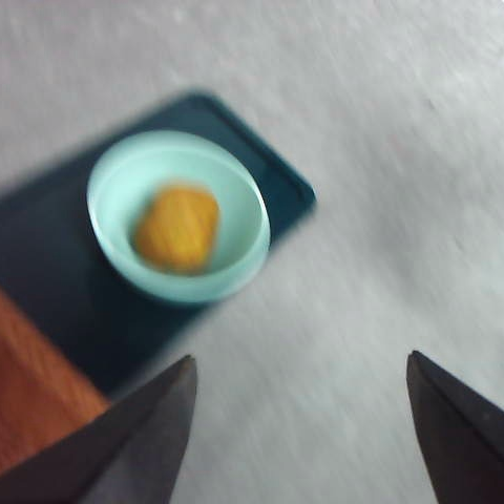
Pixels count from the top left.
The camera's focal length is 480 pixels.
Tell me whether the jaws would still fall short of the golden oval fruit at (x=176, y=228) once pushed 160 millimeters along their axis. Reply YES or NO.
YES
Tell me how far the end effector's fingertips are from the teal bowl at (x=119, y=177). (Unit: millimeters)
roughly 282 millimeters
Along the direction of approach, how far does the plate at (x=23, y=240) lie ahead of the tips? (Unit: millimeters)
roughly 216 millimeters
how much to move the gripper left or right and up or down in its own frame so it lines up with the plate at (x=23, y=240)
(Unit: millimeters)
left by 199 millimeters and down by 40 millimeters
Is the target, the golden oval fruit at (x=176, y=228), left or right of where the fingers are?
left
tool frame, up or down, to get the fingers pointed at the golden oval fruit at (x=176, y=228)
down
